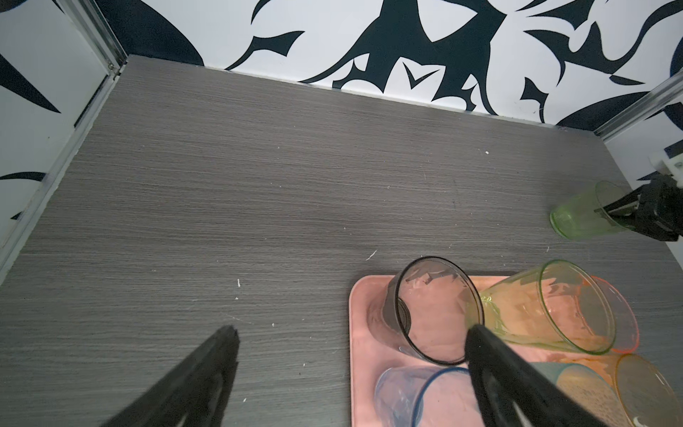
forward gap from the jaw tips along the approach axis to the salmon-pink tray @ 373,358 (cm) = 12.7
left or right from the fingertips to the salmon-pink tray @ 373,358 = right
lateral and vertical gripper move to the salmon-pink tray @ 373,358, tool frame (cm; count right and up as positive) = [3.2, -21.2]
